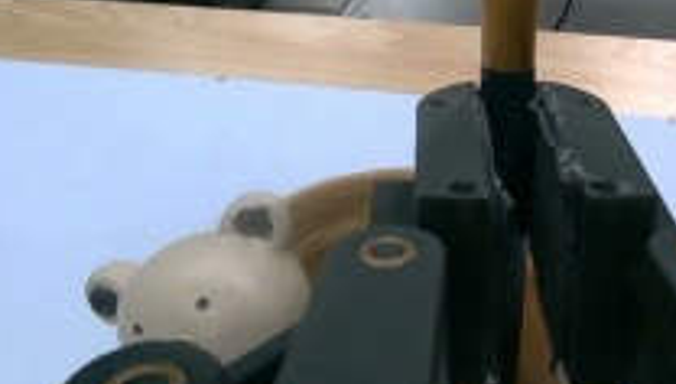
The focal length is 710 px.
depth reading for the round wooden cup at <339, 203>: 15.4 centimeters
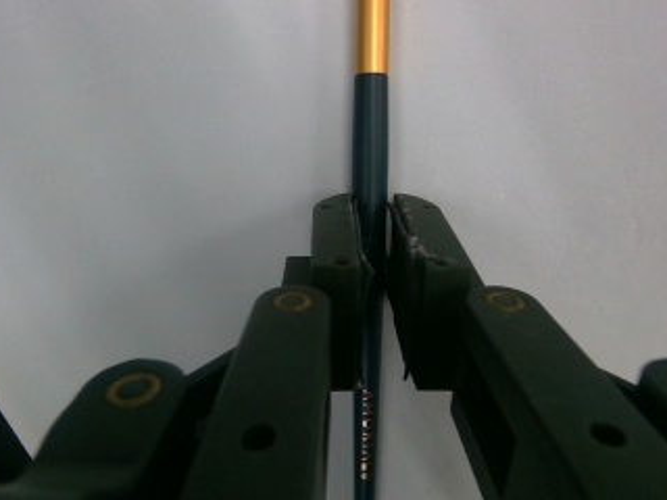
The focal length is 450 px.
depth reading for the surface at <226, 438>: 5.0 centimeters
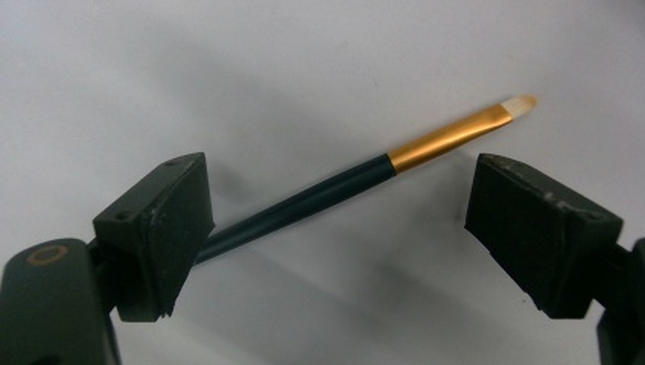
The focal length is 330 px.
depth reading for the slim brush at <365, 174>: 9.8 centimeters
